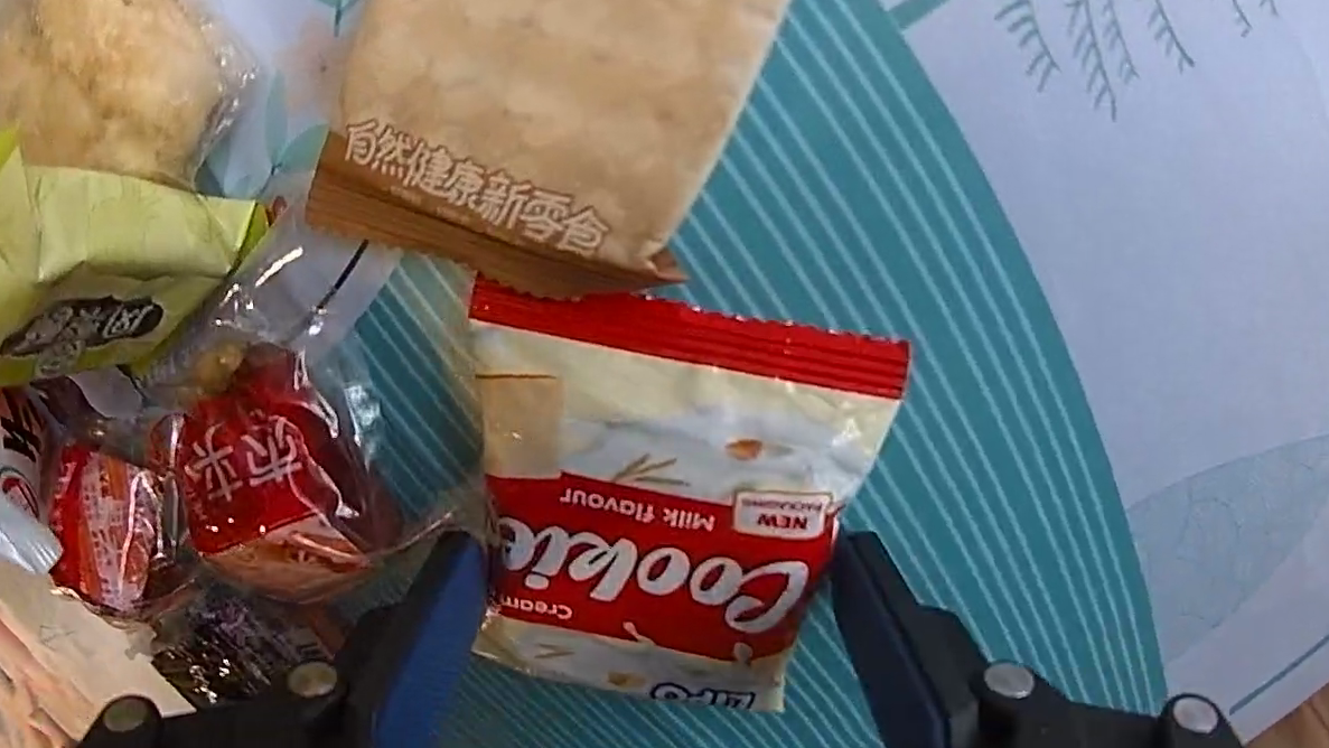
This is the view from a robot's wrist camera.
When the green packet near (75, 277) is pulled away from the red-and-white cookie packet near (691, 478), which side of the green packet near (75, 277) goes last, left or right?
[A] left
[B] right
-> [B] right
If this photo were mirrored horizontally, which would appear on the left, the green packet near (75, 277) or the red-and-white cookie packet near (691, 478)?
[A] the green packet
[B] the red-and-white cookie packet
-> [B] the red-and-white cookie packet
